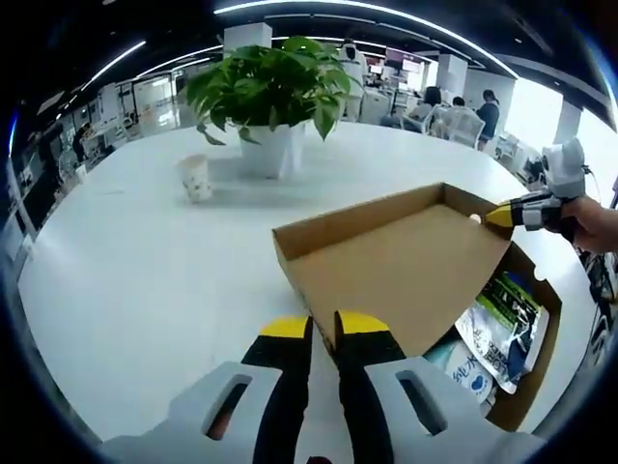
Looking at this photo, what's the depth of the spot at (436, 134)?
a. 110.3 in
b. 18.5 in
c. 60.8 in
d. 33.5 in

a

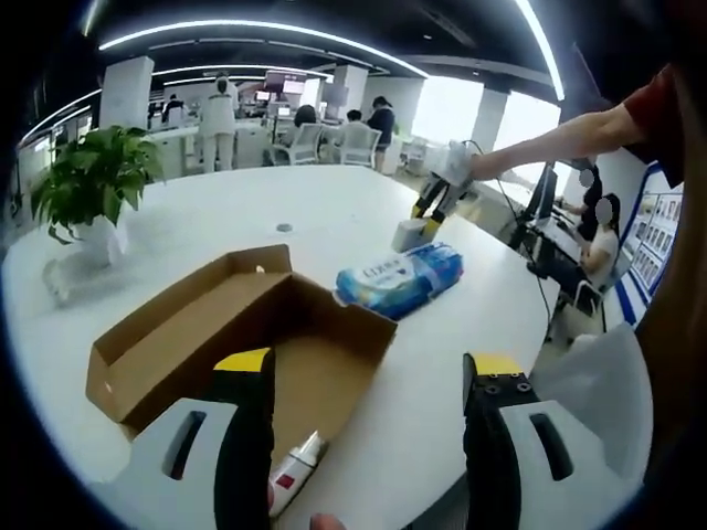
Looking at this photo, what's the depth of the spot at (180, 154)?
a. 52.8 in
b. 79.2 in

b

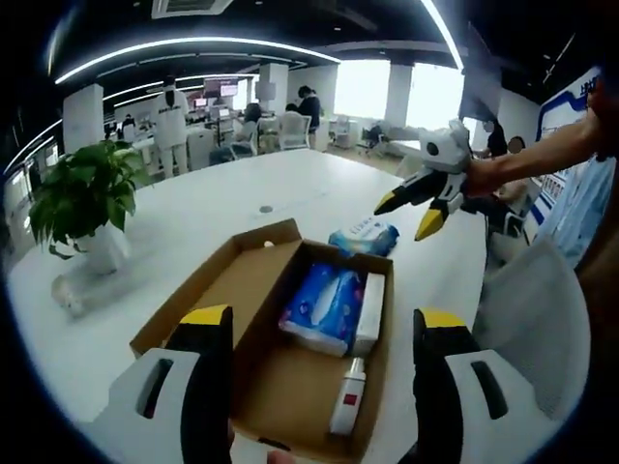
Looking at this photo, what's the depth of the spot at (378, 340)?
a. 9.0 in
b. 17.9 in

a

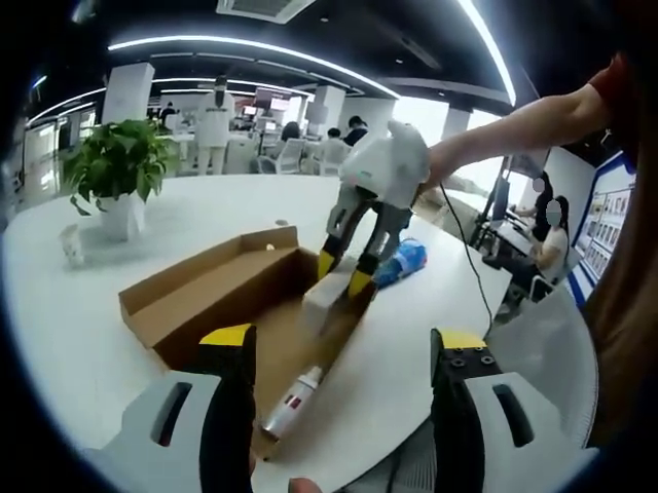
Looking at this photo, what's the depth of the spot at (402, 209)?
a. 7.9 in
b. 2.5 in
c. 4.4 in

a

